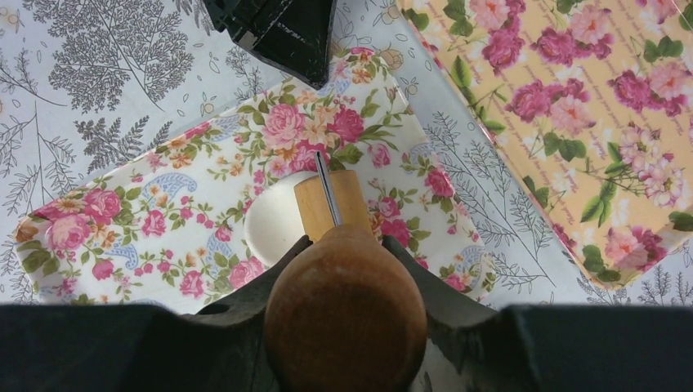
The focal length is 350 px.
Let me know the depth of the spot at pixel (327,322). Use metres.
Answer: 0.069 metres
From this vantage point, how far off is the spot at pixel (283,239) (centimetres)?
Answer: 26.0 centimetres
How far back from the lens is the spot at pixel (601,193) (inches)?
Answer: 11.1 inches
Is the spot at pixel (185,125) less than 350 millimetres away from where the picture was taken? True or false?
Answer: true
